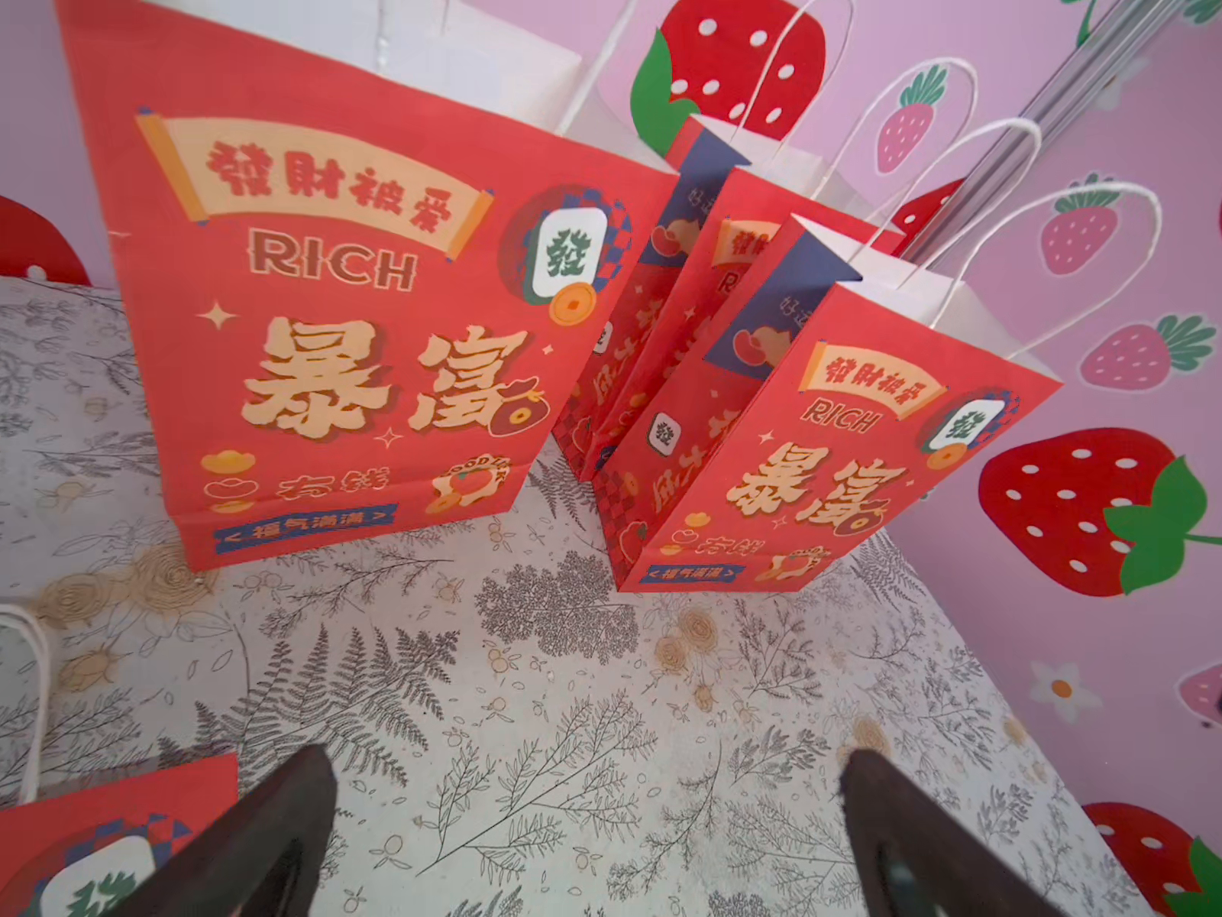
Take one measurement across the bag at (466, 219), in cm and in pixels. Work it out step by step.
Actual size ~ 21.2 cm
Edges: (122, 286), (675, 180)
Size in the image = sqrt((675 - 122)**2 + (286 - 180)**2) = 563 px
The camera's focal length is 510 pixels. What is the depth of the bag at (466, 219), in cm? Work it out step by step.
Depth = focal length * actual size / size in the image = 510 * 21.2 / 563 = 19.2 cm
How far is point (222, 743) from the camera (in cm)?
26.0
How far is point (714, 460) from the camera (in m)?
0.314
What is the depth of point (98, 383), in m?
0.338
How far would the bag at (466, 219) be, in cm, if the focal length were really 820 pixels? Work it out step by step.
Depth = focal length * actual size / size in the image = 820 * 21.2 / 563 = 30.9 cm
